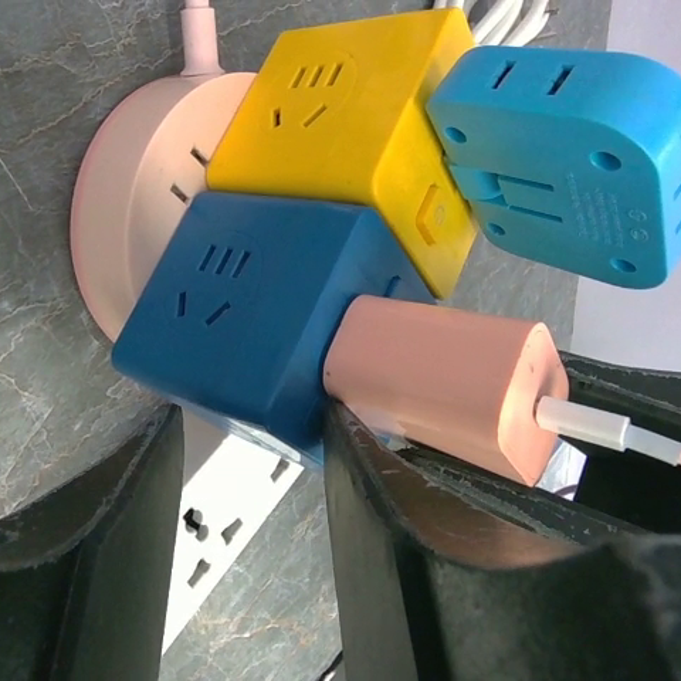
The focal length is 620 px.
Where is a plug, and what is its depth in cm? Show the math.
Location: (441, 375)
Edges: (336, 333), (535, 404)
Apparent size = sqrt((535 - 336)**2 + (404 - 333)**2) = 211 px
Real size ~ 4.5 cm
Distance from the camera = focal length * real size / apparent size = 620 * 4.5 / 211 = 13.2 cm
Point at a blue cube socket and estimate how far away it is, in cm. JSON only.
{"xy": [568, 124], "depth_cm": 12.7}
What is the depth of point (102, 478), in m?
0.10
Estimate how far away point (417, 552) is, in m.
0.07
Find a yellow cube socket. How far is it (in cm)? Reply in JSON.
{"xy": [329, 141], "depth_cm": 16.1}
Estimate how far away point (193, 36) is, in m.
0.19
